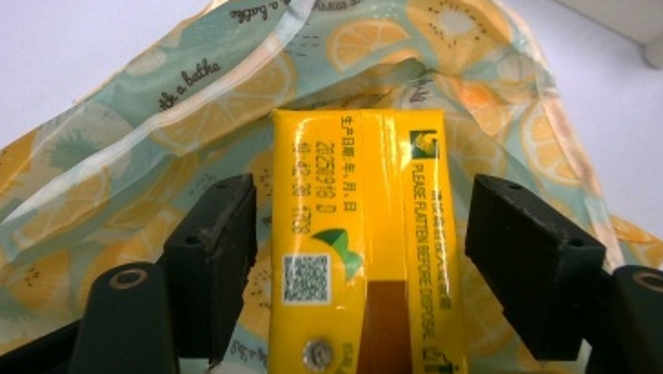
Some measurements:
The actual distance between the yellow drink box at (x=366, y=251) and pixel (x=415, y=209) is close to 1.2 cm.
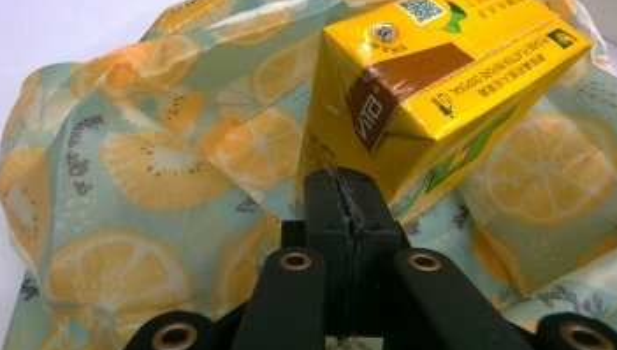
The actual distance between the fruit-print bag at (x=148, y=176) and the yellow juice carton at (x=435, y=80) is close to 8.9 cm.
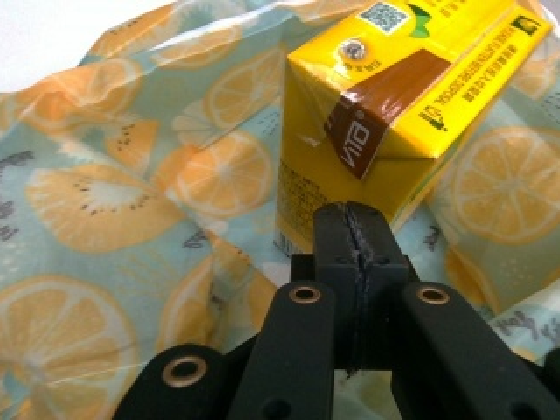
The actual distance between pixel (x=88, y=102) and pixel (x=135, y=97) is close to 1.6 cm.
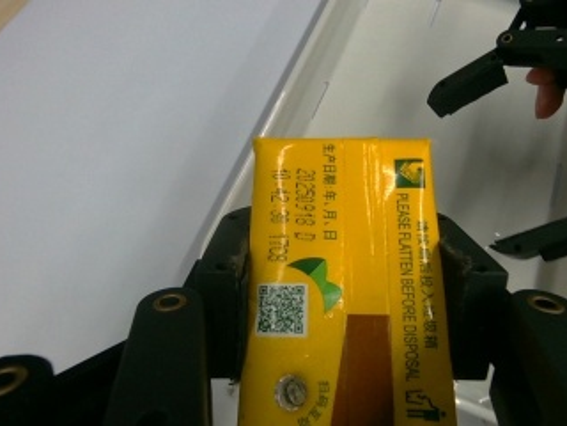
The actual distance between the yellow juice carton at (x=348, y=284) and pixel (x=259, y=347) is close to 2.1 cm.
